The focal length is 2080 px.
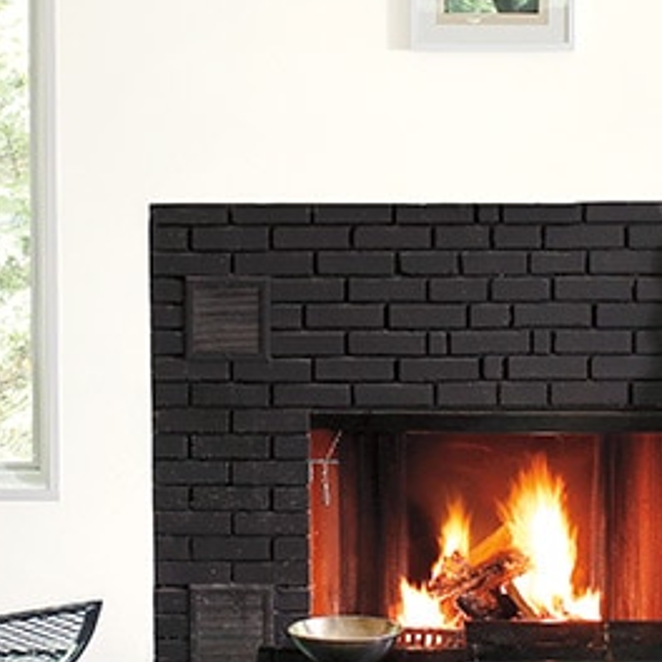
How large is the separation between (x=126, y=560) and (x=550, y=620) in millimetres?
1166

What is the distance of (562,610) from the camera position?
5.87m

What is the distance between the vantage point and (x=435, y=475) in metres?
5.87

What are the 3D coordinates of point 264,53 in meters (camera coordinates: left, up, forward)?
(0.18, 0.75, 5.60)

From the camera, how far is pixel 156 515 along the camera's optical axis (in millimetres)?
5764

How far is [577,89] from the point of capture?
5.55 metres

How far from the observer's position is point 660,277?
5.59 m

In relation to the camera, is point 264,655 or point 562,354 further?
point 562,354

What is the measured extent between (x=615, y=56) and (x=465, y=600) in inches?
60.7

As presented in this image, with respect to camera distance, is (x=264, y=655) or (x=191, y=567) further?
(x=191, y=567)

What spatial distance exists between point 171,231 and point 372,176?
56cm

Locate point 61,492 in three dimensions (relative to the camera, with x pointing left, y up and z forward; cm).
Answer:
(73, -44, 576)

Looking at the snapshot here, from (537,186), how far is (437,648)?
1.34 metres

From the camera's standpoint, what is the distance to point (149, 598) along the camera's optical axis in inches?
228

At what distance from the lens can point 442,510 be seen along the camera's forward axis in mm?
5894

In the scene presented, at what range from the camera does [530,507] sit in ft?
19.3

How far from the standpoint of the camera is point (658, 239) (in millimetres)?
5575

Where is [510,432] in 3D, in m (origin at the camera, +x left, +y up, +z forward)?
(-0.49, -0.28, 5.73)

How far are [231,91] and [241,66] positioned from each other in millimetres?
73

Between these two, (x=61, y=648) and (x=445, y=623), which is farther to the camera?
(x=445, y=623)

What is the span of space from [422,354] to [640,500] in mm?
760
